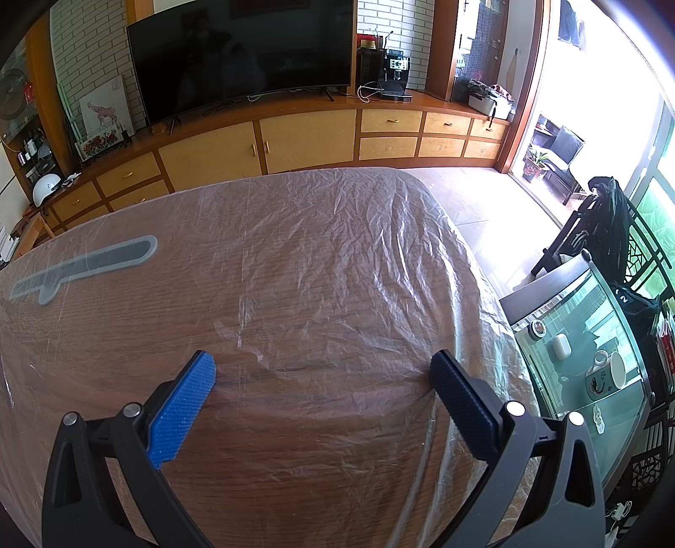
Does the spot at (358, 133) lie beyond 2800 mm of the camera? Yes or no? no
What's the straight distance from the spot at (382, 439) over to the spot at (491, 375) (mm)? 63 mm
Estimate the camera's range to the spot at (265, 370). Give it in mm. 110 mm
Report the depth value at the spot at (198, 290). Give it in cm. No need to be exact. 13 cm
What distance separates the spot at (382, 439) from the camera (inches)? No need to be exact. 4 in
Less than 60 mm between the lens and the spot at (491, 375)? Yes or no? no
